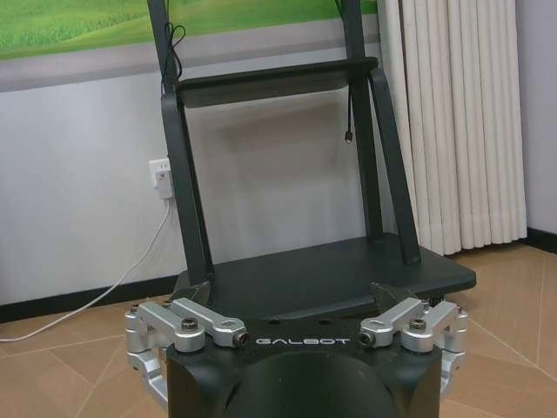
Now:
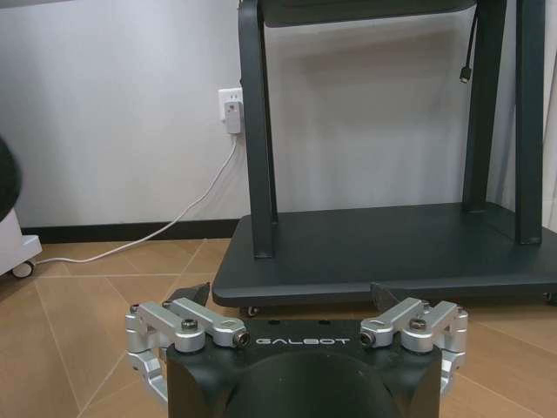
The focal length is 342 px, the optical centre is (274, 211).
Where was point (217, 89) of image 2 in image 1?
[147, 160]
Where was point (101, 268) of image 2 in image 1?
[41, 342]
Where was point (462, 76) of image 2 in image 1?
[346, 138]
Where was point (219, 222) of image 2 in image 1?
[160, 280]
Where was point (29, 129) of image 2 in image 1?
out of view
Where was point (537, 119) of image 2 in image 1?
[399, 168]
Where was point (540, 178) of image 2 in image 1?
[410, 211]
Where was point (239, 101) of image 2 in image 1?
[168, 169]
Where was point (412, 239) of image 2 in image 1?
[327, 271]
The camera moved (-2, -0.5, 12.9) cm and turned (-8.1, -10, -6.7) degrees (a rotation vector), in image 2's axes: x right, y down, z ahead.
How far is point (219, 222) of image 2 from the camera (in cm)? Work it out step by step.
Same point in image 1: (160, 280)
Lens distortion: small
Corrected for the turn = (160, 280) rotated by (8.1, 10, 6.7) degrees = (220, 219)
Parallax in y = 219 - 222 = -3 px, too small to triangulate
Estimated depth: about 104.1 cm
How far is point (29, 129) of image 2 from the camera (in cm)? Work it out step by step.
Same point in image 1: out of view, so can't triangulate
Estimated depth: about 100.9 cm
